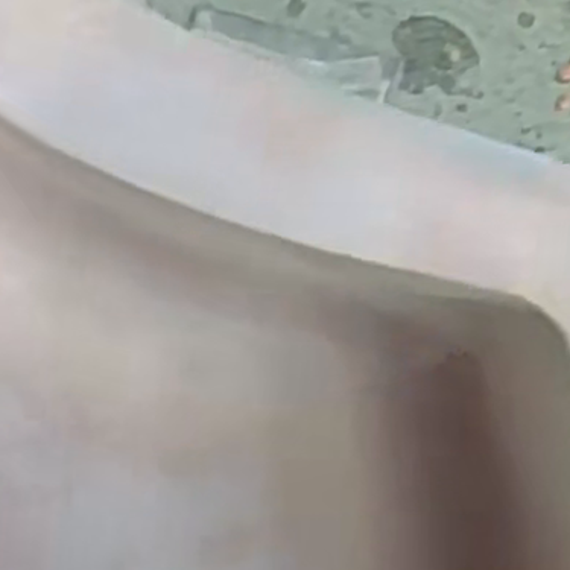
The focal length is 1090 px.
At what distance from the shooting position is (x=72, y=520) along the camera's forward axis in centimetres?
28.4

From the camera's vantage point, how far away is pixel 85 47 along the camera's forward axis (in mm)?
215

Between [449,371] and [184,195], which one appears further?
[449,371]

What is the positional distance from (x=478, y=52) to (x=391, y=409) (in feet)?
1.233

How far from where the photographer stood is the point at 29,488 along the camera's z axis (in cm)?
28.4

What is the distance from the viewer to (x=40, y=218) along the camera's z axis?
0.287 m

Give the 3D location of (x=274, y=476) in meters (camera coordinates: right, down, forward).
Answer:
(-0.003, 0.051, 0.288)

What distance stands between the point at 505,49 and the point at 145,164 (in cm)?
44.5

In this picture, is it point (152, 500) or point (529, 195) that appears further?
point (152, 500)

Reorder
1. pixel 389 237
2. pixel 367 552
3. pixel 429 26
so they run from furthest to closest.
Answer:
pixel 429 26 > pixel 367 552 > pixel 389 237

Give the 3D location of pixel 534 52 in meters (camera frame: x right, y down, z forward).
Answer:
(0.135, -0.126, 0.621)

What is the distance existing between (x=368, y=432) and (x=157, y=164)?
0.107 metres

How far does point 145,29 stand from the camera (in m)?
0.216

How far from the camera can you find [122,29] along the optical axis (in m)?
0.216

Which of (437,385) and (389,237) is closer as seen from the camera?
(389,237)

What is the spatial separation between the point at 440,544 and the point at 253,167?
0.122 meters

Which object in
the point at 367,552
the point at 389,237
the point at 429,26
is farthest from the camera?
the point at 429,26

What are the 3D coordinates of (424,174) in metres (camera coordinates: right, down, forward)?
(0.027, -0.021, 0.214)

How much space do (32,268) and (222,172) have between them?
0.307ft

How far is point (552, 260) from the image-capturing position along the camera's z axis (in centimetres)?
21.5

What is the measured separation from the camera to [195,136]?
8.44 inches

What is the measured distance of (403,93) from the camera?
62.2cm

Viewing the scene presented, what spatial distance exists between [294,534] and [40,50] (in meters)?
0.142
